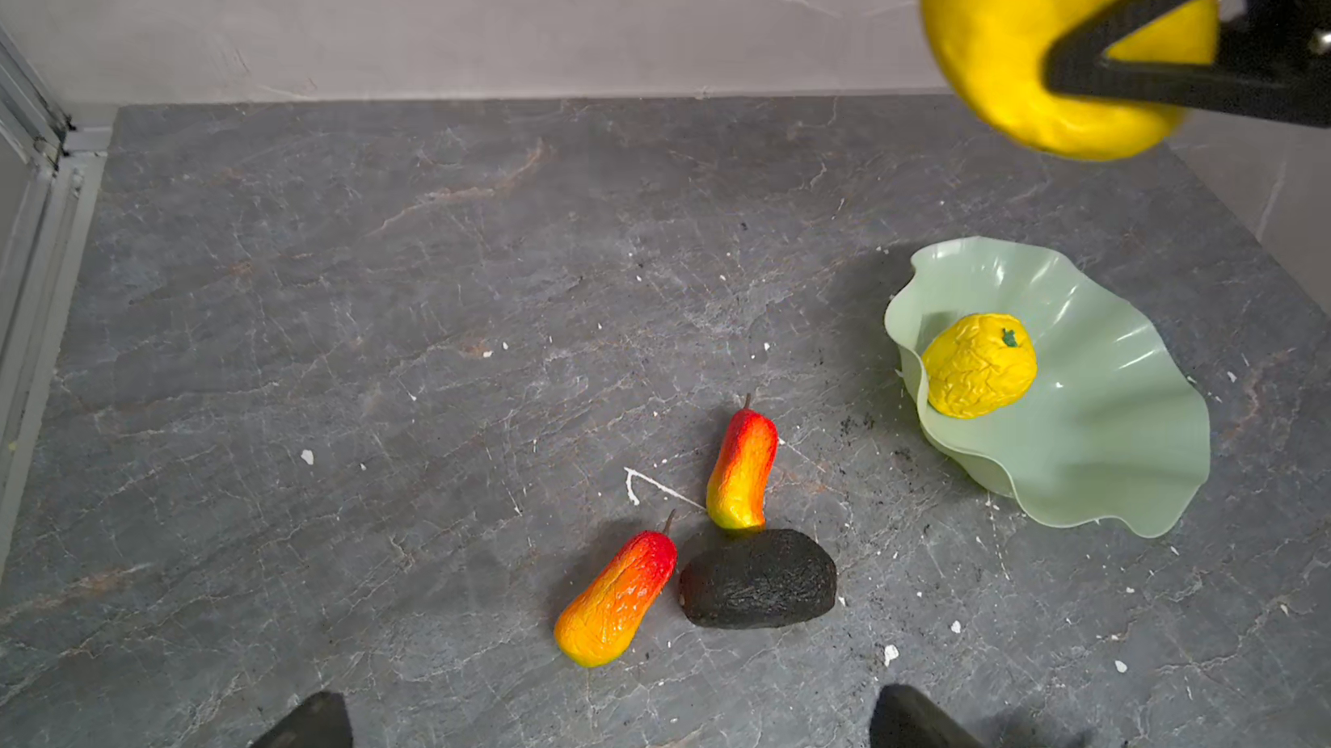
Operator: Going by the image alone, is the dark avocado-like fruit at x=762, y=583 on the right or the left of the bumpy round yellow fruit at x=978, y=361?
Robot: left
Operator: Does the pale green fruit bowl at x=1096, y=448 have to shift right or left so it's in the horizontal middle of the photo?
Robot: left
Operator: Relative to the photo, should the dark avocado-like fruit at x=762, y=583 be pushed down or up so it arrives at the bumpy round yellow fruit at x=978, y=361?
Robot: up
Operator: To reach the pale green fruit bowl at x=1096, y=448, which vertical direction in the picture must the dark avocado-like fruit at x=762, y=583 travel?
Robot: up
